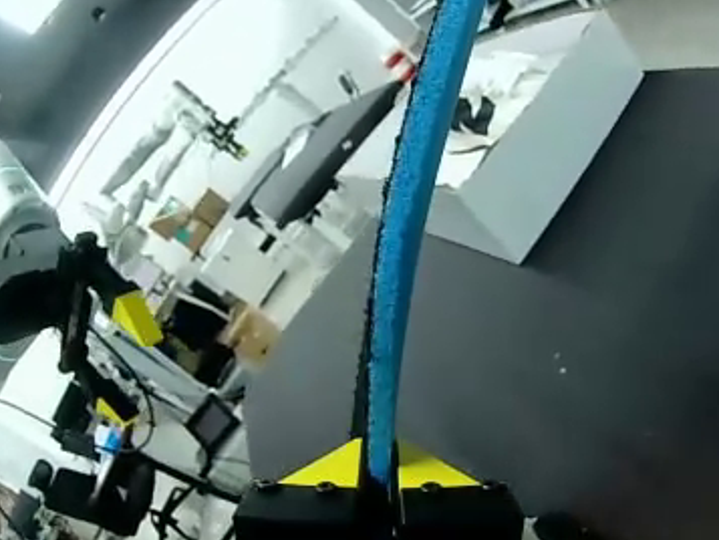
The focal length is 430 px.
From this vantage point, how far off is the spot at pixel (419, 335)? 0.43 metres
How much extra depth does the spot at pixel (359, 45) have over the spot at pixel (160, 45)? 0.70 metres
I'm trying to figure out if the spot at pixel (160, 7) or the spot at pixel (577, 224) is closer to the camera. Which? the spot at pixel (577, 224)
